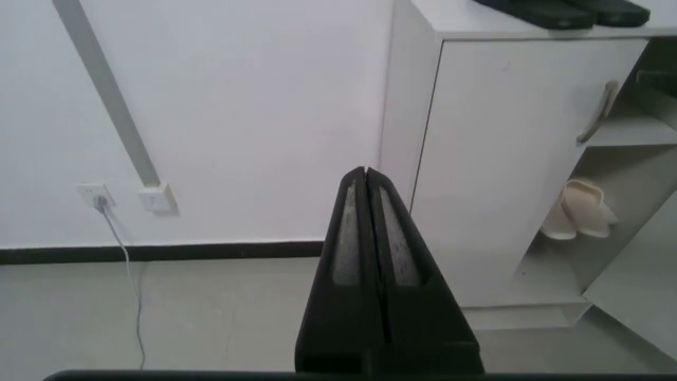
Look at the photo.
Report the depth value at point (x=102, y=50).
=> 58.9 centimeters
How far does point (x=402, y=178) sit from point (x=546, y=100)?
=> 21.1 centimeters
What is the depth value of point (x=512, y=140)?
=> 44.4 centimeters
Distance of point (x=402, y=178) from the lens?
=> 52.4 centimeters
